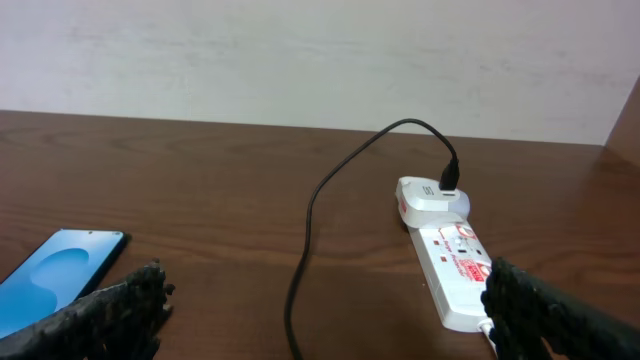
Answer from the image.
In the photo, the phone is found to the left of the gripper.
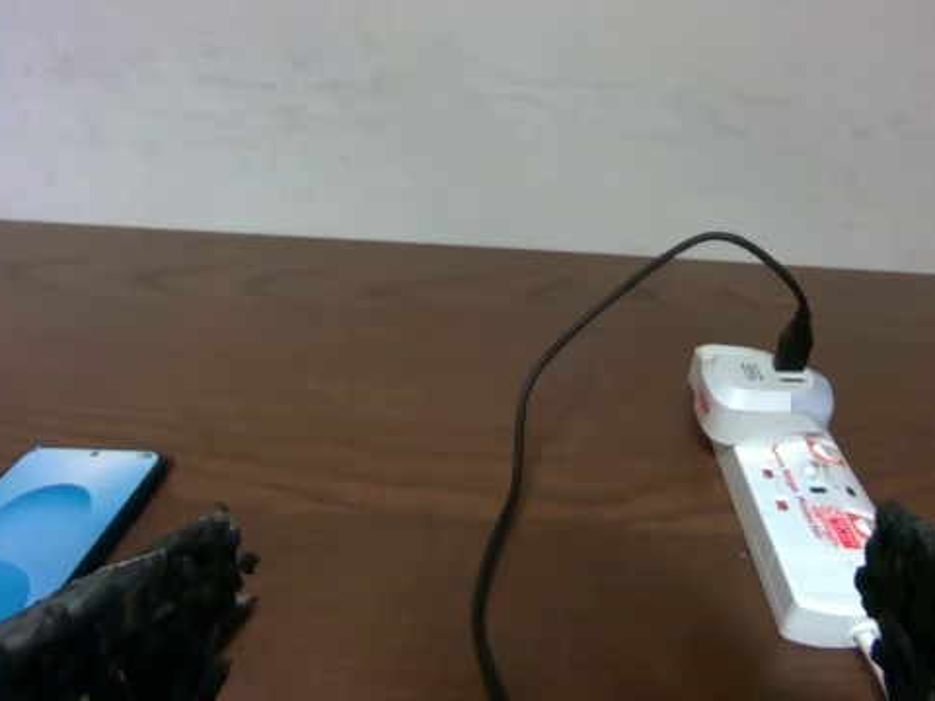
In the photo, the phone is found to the left of the gripper.
